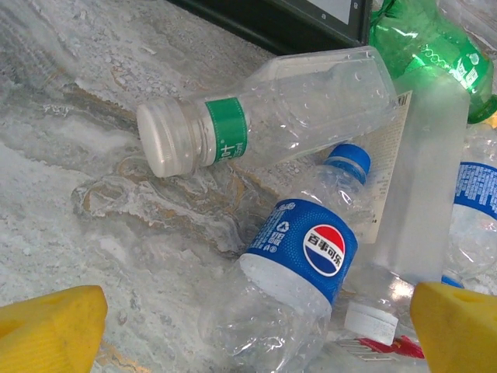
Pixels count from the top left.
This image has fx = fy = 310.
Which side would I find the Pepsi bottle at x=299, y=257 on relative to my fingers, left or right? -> right
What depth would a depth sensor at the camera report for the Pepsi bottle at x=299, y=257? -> 5.9in
